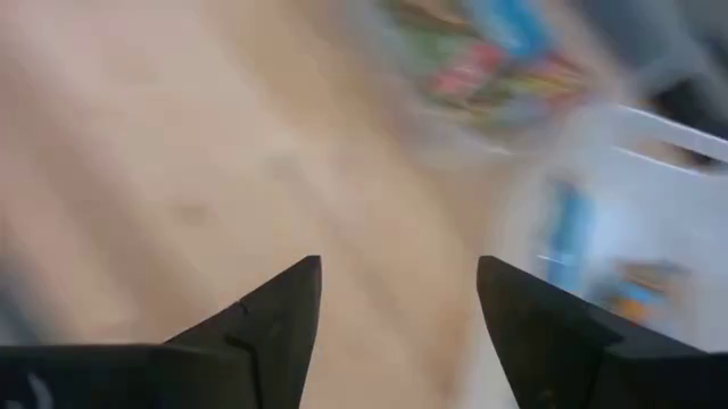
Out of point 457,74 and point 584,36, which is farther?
point 584,36

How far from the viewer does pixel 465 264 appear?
0.238 meters

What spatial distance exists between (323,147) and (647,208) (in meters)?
0.205

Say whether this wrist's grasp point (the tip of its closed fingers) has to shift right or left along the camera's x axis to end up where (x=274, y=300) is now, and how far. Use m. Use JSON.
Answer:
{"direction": "left", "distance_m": 0.029}

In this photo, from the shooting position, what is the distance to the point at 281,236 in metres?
0.221

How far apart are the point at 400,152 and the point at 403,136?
1.1cm

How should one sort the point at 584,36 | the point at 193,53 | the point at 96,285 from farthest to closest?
the point at 584,36 → the point at 193,53 → the point at 96,285

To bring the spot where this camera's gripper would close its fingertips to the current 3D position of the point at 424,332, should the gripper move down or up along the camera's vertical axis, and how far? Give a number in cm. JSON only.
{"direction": "down", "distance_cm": 5.9}

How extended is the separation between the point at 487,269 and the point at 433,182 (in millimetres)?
147

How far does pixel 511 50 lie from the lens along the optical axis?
23.1cm

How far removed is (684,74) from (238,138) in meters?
0.308

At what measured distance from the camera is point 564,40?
0.846ft

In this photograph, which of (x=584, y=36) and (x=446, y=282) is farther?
(x=584, y=36)

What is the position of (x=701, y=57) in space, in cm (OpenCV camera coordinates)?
(23.6, -10.4, 25.6)

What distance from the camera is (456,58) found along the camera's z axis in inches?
8.34

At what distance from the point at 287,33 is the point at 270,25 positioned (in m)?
0.012

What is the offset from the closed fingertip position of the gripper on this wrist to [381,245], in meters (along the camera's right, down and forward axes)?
(0.000, 0.006, 0.121)

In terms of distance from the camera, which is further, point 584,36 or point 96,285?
point 584,36

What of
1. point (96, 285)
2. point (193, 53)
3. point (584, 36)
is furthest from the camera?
point (584, 36)

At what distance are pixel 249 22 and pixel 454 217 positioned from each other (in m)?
0.183

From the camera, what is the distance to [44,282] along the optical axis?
197 mm

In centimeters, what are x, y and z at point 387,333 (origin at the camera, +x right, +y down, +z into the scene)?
(1.4, 7.7, 22.4)

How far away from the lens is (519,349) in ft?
0.273

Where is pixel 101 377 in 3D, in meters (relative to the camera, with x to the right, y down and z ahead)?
(-0.025, 0.016, 0.035)

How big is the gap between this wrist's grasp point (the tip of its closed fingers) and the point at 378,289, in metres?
0.122

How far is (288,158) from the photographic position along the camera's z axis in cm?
22.8

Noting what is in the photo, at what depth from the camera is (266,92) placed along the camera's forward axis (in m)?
0.231
